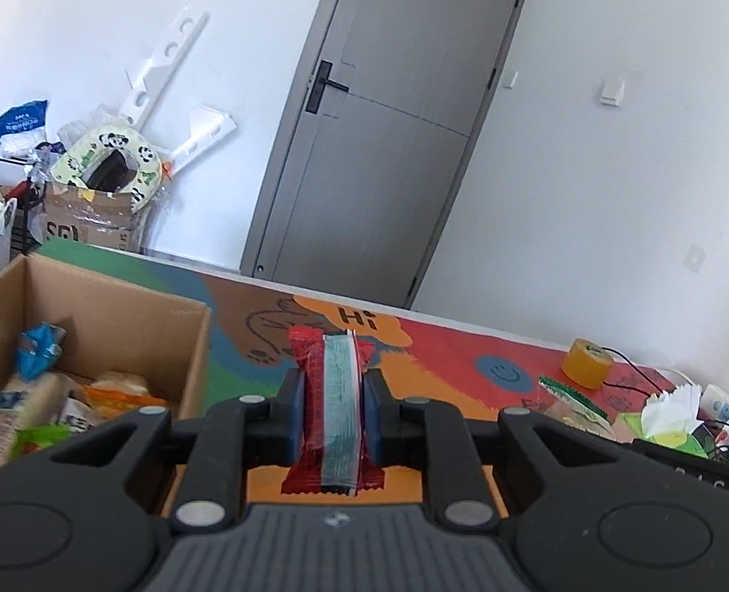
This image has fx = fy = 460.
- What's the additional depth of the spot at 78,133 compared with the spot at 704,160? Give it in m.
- 0.51 m
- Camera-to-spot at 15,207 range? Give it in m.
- 1.38 m
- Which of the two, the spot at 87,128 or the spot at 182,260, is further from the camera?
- the spot at 182,260
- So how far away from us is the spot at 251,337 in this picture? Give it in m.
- 0.49 m
